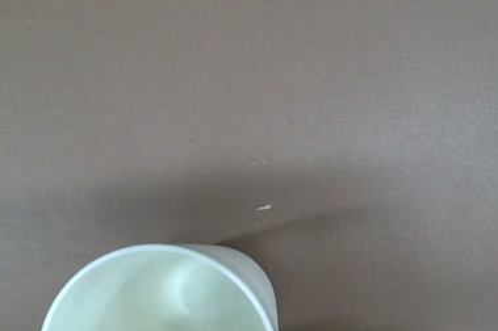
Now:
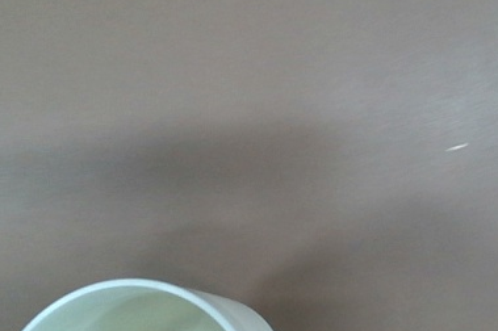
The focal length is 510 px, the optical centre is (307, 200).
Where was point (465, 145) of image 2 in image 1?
[274, 206]
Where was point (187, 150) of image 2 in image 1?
[9, 215]
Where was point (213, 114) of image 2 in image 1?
[33, 180]
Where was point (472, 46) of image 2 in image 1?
[276, 110]
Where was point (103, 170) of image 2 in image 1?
out of view
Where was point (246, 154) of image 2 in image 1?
[64, 218]
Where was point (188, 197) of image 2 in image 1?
[10, 261]
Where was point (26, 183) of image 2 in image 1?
out of view
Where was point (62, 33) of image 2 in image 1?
out of view
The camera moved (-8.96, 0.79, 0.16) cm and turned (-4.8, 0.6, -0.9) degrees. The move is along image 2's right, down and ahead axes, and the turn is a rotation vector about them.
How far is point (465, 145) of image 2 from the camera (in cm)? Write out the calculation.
Match in image 1: (274, 206)
Lens distortion: small
Corrected for the turn = (274, 206) rotated by (4.8, -0.6, 0.9) degrees = (269, 163)
Disparity in x = 269 − 465 = -196 px
Pixels from centre = 269 − 307 = -38 px
Depth = (focal length × move right − pixels from centre × move ahead) ÷ disparity = (510 × (-8.96) − (-38) × 0.16) ÷ (-196) = (-4569.6 − (-6.08)) ÷ (-196) = -4563.52 ÷ (-196) = 23.3 cm
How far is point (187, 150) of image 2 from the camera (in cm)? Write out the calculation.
Match in image 1: (9, 215)
Lens distortion: small
Corrected for the turn = (9, 215) rotated by (4.8, -0.6, 0.9) degrees = (1, 167)
Disparity in x = 1 − 187 = -186 px
Pixels from centre = 1 − 307 = -306 px
Depth = (focal length × move right − pixels from centre × move ahead) ÷ disparity = (510 × (-8.96) − (-306) × 0.16) ÷ (-186) = (-4569.6 − (-48.96)) ÷ (-186) = -4520.64 ÷ (-186) = 24.3 cm
